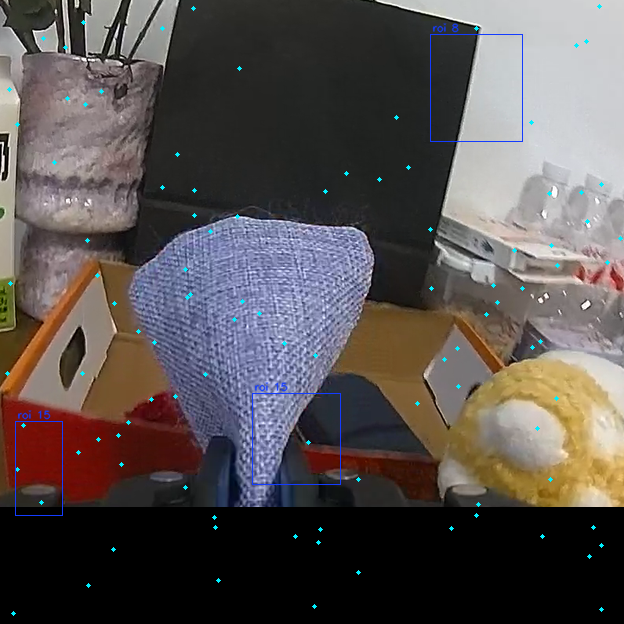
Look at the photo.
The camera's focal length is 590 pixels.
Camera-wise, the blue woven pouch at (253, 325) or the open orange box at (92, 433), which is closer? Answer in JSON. {"answer": "blue woven pouch"}
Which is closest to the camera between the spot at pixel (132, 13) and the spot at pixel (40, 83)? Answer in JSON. {"answer": "spot at pixel (40, 83)"}
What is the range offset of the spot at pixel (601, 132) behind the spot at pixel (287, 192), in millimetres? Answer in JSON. {"answer_mm": 132}
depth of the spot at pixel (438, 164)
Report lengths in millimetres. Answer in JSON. {"answer_mm": 480}
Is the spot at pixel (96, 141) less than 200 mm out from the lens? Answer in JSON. {"answer": false}
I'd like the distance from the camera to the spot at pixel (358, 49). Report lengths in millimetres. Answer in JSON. {"answer_mm": 459}
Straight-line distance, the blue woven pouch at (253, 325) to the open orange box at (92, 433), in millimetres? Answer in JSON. {"answer_mm": 162}
